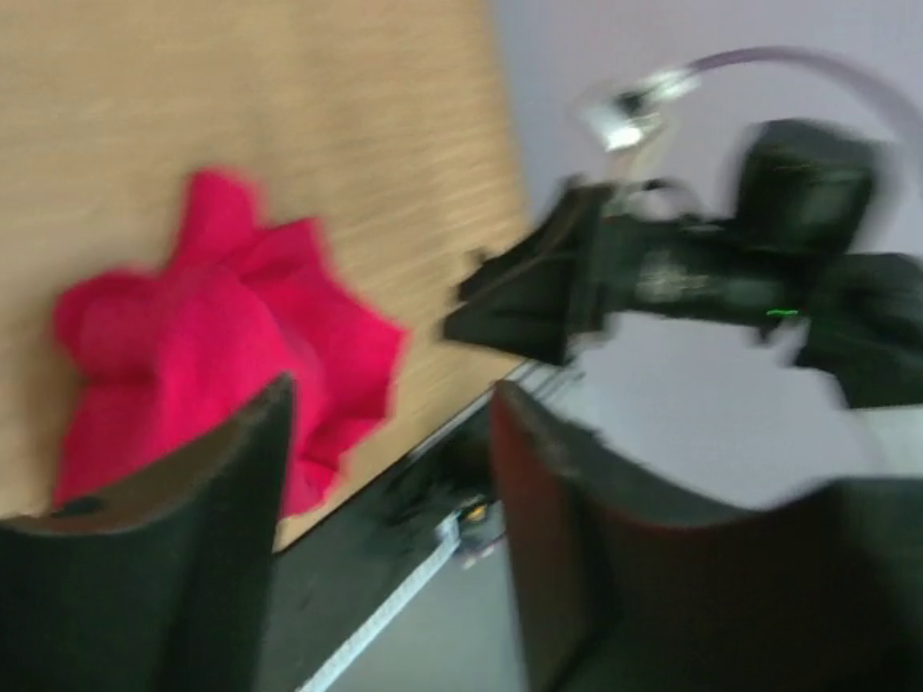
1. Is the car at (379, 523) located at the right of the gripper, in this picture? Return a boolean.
No car in this image.
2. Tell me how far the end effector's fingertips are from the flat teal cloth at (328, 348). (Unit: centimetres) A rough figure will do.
Flat teal cloth not found.
3. How far do I shift left or right to line up with the crumpled magenta-pink t-shirt at (210, 356), in centimetres? A rough figure will do.
11cm left.
